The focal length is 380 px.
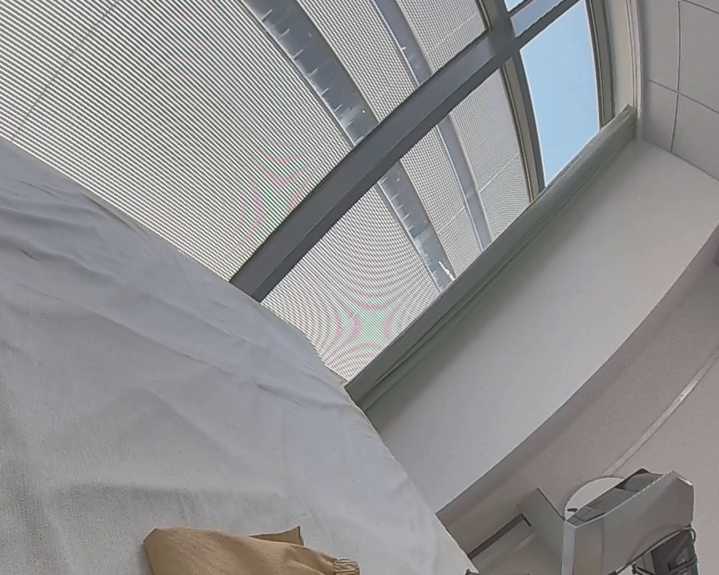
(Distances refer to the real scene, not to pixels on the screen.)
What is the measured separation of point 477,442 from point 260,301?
1375 millimetres

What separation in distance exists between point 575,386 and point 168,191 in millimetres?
2102

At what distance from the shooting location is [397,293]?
2115mm

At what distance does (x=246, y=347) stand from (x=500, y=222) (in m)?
1.945

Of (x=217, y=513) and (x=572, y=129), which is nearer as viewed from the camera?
(x=217, y=513)

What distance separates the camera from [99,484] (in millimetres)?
230

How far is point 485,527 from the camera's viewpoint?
2258 millimetres

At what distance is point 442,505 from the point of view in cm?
183.0

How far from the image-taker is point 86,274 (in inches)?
20.20

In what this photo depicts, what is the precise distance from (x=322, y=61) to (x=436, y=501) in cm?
208.9

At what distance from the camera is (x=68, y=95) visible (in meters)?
0.840

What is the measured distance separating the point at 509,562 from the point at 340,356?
1.799m

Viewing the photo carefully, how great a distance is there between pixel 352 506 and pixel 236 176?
117.3 cm

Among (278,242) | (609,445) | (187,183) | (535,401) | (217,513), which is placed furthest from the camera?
(609,445)

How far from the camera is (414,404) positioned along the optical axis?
2.159 metres

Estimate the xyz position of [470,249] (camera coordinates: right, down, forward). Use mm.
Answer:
(654, -239, 2316)

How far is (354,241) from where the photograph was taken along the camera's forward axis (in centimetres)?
175.6

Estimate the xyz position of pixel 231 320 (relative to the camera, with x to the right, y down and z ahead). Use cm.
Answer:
(-34.1, 7.9, 98.6)

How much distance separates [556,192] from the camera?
2.287 m

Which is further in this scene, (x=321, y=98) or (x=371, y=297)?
(x=371, y=297)

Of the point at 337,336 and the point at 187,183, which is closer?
the point at 187,183

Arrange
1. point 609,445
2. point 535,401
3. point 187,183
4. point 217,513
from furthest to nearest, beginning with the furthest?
point 609,445, point 535,401, point 187,183, point 217,513

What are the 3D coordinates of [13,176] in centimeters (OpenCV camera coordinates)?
(-64.6, -26.8, 56.4)
